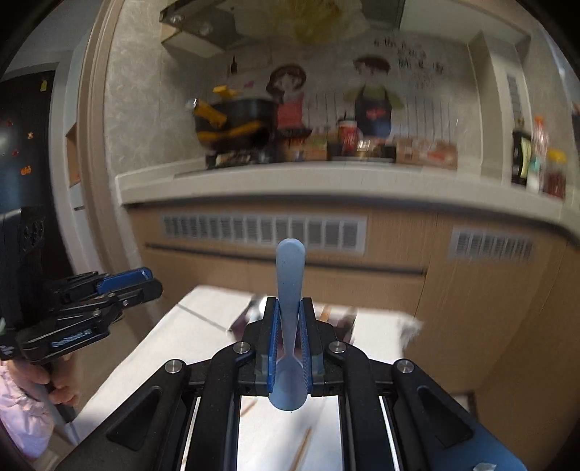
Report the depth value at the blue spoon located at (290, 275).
The camera is 4.2 in from the blue spoon located at (290, 275).
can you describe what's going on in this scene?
it's a kitchen with wood-fronted cabinets and a pale counter that has a black wok, some jars and bottles on it. a black gripper with blue pads is in front, with a light blue spoon between its jaws above a white surface with thin sticks on it. another black device with a blue tip is held by a hand on the left.
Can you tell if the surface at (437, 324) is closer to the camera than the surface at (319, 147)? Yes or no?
Yes
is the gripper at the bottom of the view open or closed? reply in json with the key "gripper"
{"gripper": "closed"}
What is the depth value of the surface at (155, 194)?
The depth is 21.6 in.
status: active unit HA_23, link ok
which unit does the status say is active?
HA_23
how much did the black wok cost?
can't tell from the photo
